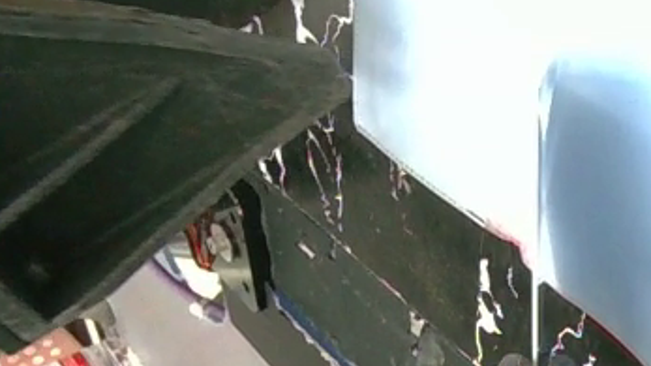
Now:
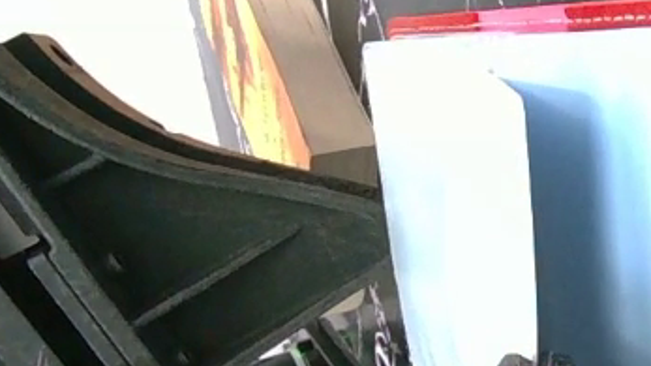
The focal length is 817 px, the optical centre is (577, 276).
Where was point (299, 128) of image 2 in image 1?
out of view
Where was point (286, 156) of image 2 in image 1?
out of view
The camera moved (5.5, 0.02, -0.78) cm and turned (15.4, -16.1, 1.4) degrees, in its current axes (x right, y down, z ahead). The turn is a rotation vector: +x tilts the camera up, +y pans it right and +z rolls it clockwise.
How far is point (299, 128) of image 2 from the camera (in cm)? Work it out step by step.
In image 1: out of view, so can't triangulate
Depth ≈ 26.5 cm
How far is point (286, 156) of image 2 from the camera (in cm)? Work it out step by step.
In image 1: out of view, so can't triangulate
Depth ≈ 31.0 cm
